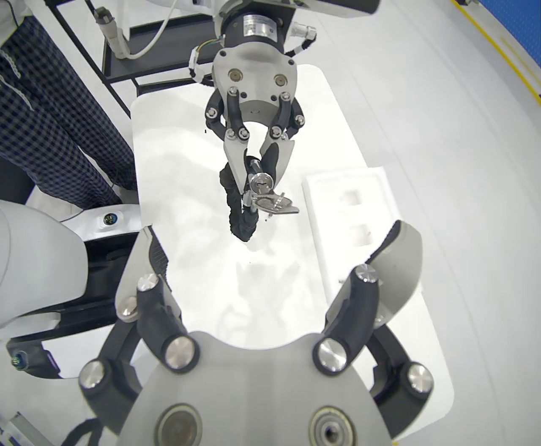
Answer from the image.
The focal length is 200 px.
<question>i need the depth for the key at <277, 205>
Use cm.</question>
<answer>16.2 centimetres</answer>
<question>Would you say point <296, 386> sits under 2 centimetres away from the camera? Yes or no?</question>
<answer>No</answer>
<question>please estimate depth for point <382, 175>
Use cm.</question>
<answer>49.0 centimetres</answer>
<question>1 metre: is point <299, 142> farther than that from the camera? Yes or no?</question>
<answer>No</answer>
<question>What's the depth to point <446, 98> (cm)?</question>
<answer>139.5 centimetres</answer>
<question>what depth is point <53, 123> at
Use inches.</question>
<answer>22.5 inches</answer>
